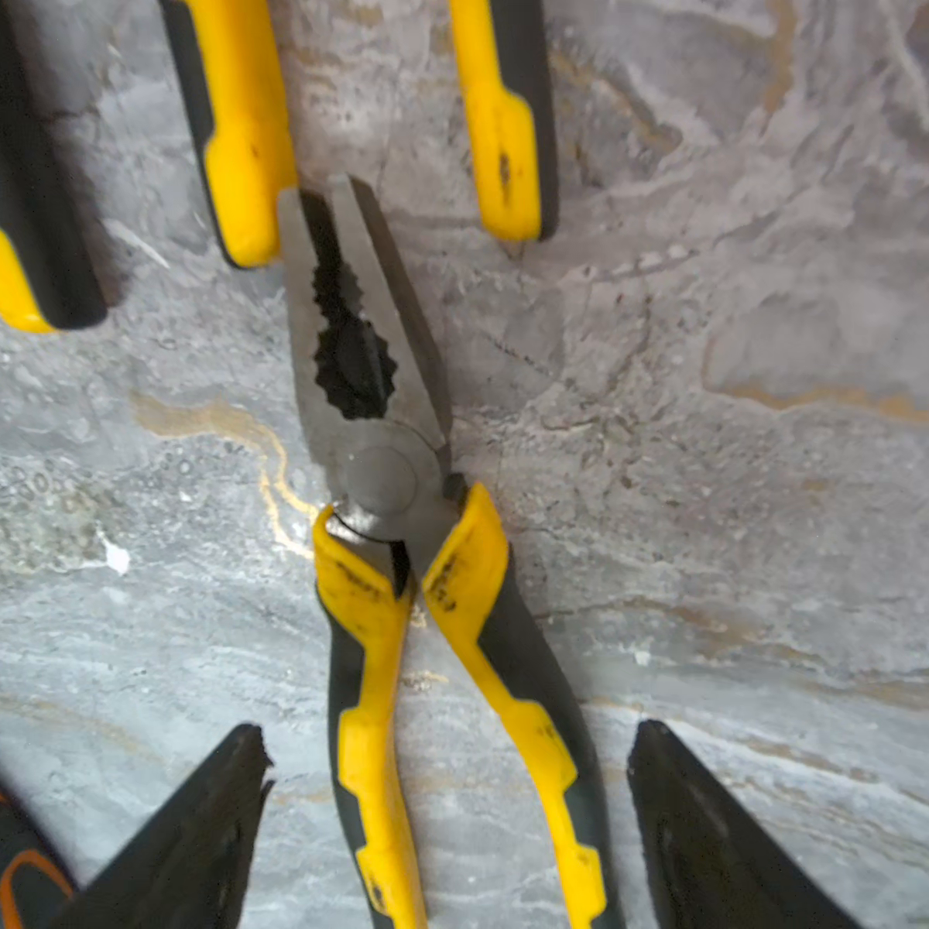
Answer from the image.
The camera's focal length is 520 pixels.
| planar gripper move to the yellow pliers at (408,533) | left: 0.9 centimeters, up: 3.8 centimeters |
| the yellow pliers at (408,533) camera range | 8.9 centimeters |
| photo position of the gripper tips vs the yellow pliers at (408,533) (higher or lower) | lower |
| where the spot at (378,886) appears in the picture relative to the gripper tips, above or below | below |
